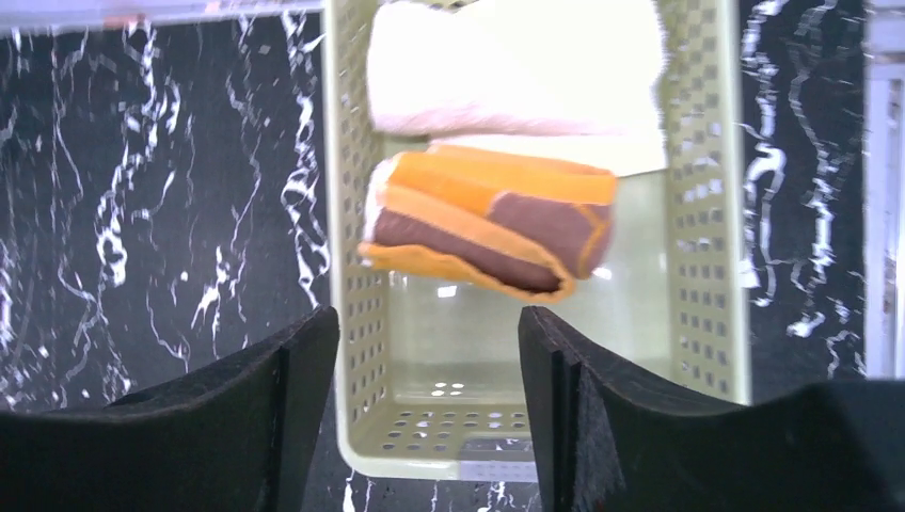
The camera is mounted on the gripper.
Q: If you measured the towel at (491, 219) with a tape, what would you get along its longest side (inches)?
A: 5.4 in
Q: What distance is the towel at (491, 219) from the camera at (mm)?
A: 245 mm
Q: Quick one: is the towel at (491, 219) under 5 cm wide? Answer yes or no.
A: No
